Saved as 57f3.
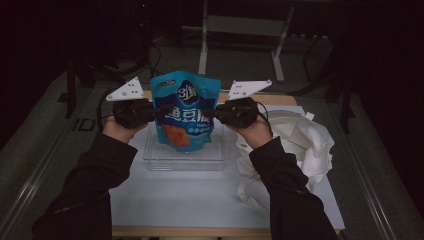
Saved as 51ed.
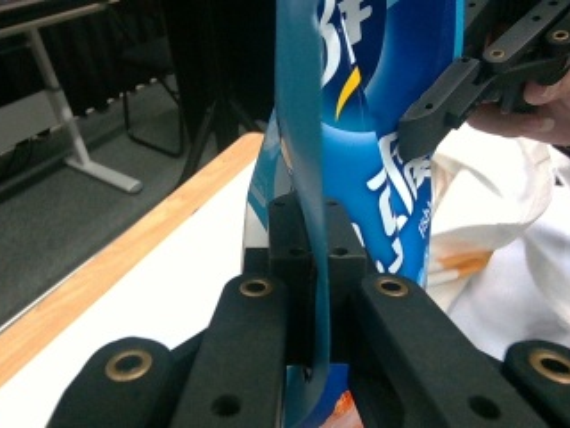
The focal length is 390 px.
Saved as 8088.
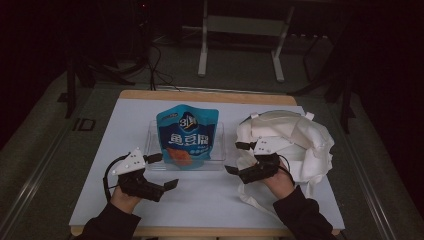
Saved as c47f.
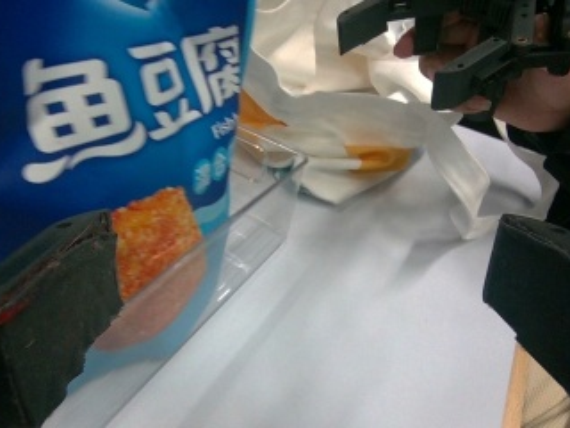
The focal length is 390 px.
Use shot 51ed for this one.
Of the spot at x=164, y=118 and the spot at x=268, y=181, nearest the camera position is the spot at x=268, y=181.
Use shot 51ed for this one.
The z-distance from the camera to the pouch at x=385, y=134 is 15.4 centimeters.
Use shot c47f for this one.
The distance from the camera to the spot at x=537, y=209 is 40.3 centimeters.
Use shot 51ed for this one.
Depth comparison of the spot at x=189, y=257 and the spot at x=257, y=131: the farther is the spot at x=257, y=131.
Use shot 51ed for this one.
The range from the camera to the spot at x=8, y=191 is 166.1 centimeters.
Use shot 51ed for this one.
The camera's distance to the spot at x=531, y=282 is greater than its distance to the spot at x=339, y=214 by 33.2 centimeters.
